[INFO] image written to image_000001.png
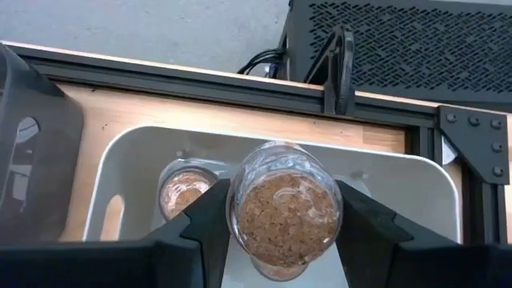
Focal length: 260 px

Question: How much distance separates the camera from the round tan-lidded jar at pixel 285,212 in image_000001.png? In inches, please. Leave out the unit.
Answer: 3.2

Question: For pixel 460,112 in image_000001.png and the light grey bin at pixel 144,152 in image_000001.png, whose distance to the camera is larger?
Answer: pixel 460,112 in image_000001.png

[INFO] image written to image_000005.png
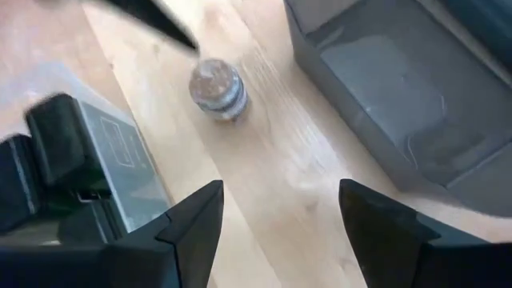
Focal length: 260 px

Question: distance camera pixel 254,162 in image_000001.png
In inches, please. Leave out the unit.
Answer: 3.8

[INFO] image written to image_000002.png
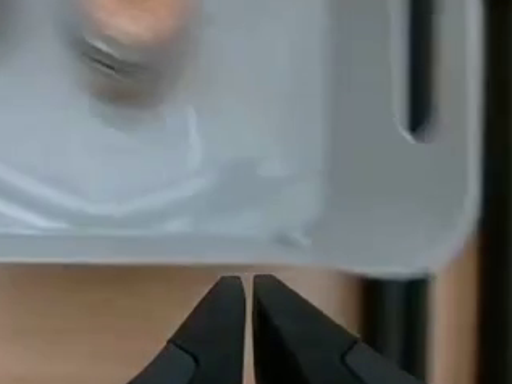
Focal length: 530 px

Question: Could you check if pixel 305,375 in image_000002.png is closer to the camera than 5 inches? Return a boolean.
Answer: True

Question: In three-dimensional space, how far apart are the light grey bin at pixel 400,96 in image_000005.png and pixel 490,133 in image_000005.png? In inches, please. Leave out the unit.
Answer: 2.9

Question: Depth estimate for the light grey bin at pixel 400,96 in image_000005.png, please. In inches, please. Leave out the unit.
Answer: 8.6

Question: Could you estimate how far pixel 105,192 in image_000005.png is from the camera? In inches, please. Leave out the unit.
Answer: 6.9

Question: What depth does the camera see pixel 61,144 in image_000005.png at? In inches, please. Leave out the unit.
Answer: 6.2

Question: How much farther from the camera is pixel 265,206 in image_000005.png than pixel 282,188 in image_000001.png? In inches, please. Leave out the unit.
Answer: 5.2

